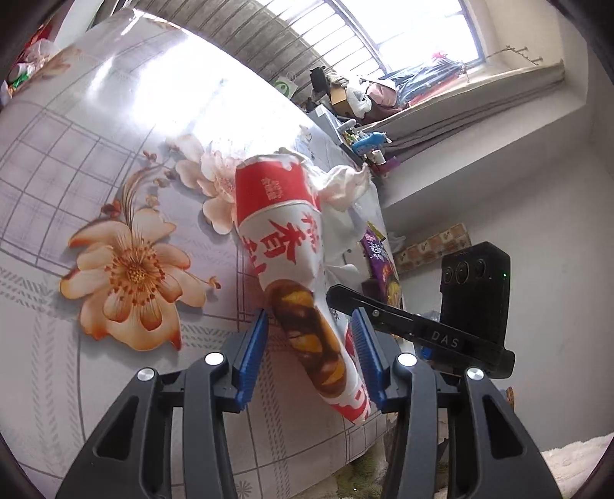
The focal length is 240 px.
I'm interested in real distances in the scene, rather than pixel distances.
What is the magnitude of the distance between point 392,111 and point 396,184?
582 millimetres

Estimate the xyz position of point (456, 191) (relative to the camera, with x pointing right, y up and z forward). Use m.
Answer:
(1.073, 0.474, 1.405)

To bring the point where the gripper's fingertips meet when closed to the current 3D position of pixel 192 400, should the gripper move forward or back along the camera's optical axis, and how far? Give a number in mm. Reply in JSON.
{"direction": "back", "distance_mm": 76}

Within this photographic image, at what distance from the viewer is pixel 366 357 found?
8.7 centimetres

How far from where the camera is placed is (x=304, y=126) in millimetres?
383

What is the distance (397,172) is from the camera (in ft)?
4.96

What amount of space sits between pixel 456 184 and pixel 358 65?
4.947 feet

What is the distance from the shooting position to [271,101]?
1.044ft

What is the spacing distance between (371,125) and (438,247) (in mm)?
994

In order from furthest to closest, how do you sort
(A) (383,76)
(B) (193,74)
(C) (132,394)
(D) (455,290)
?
1. (A) (383,76)
2. (B) (193,74)
3. (D) (455,290)
4. (C) (132,394)

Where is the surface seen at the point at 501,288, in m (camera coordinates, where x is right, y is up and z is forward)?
(0.124, -0.019, 0.111)

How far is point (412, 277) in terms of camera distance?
1.85 metres

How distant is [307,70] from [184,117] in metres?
2.27

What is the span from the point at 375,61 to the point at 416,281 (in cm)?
214.2

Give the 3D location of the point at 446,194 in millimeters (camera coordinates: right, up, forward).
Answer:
(983, 448, 1421)

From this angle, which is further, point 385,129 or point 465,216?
point 465,216

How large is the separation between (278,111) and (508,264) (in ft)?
1.19

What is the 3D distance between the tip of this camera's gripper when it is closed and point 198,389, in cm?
7.9

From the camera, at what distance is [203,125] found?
17.7 cm

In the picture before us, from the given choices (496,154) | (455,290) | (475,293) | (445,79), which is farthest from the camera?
(445,79)

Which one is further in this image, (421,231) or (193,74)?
(421,231)

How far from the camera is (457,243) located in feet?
4.87

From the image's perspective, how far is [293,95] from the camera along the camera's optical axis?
1.89 meters

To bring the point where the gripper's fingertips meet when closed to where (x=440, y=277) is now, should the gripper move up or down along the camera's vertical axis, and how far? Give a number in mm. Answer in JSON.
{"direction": "down", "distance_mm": 127}

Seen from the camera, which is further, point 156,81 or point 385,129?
point 385,129

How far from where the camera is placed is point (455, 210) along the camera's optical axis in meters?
1.61

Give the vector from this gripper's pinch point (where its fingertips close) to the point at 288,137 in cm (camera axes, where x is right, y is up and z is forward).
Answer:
(-2.7, 20.6, 17.6)
